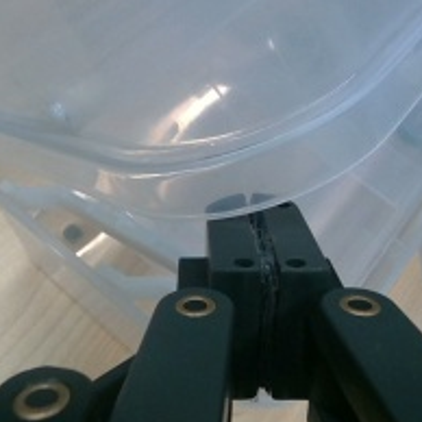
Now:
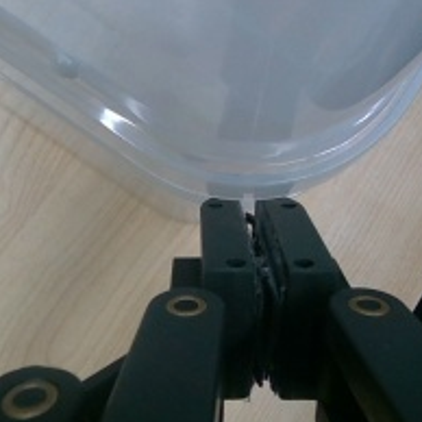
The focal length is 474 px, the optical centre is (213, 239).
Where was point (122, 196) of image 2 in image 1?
hidden
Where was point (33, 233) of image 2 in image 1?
hidden
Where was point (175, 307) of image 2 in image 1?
on the gripper
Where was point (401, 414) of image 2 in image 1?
on the gripper
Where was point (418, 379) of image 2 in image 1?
on the gripper
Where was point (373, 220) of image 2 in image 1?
out of view
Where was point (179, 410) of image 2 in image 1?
on the gripper
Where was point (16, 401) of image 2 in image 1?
on the gripper
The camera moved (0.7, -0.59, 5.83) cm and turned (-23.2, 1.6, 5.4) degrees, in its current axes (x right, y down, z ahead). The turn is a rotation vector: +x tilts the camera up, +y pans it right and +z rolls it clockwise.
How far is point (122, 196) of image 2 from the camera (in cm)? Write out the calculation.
Match in image 1: hidden, so can't triangulate
Depth ~ 21.5 cm
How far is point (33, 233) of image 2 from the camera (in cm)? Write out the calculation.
Match in image 1: hidden, so can't triangulate
Depth ~ 21.0 cm
